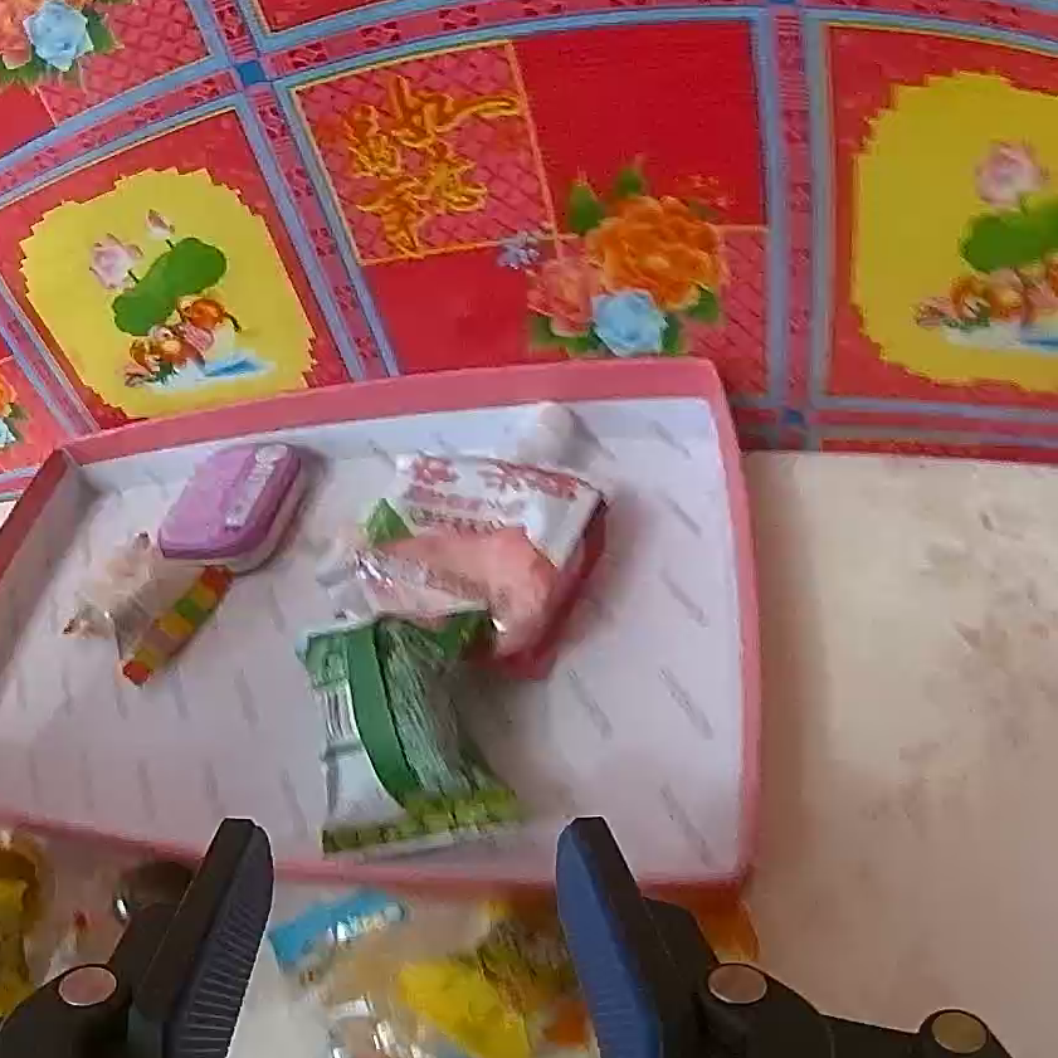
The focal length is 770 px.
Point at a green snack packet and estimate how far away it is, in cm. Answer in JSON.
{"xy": [405, 779], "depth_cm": 17.7}
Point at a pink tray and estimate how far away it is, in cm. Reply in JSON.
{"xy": [637, 734], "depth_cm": 19.5}
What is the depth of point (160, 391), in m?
0.29
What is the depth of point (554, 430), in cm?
25.3
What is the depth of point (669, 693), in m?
0.20
